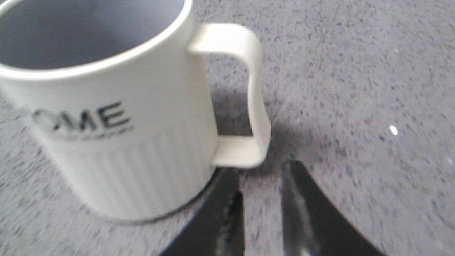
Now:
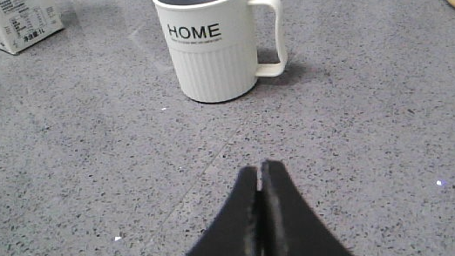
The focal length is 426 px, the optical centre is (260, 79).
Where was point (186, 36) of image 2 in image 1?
[53, 128]
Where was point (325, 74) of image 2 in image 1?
[338, 152]
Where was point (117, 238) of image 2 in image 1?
out of view
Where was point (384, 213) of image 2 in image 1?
out of view
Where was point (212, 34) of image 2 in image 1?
[109, 123]
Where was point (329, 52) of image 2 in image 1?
[341, 101]
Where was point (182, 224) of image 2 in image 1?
out of view
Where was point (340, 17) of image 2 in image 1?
[350, 27]
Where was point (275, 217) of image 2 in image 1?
on the gripper
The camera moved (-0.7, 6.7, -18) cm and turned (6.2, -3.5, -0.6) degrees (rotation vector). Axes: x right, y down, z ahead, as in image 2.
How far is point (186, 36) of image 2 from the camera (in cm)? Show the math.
In image 1: (53, 128)
Lens distortion: small
With the camera's turn undone = (53, 128) rotated by (-6.2, 3.5, 0.6) degrees = (80, 171)
Parallax in y = 171 - 36 = 135 px
Pixels from centre = 171 - 79 = 92 px
Depth = (focal length * move down - pixels from centre * move ahead) / parallax = (426 * 6.7 - 92 * (-18)) / 135 = (2854.2 - (-1656)) / 135 = 4510.2 / 135 = 33.4 cm
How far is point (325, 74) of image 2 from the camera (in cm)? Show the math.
In image 1: (338, 152)
Lens distortion: small
With the camera's turn undone = (338, 152) rotated by (-6.2, 3.5, 0.6) degrees = (367, 203)
Parallax in y = 203 - 74 = 129 px
Pixels from centre = 203 - 79 = 124 px
Depth = (focal length * move down - pixels from centre * move ahead) / parallax = (426 * 6.7 - 124 * (-18)) / 129 = (2854.2 - (-2232)) / 129 = 5086.2 / 129 = 39.4 cm
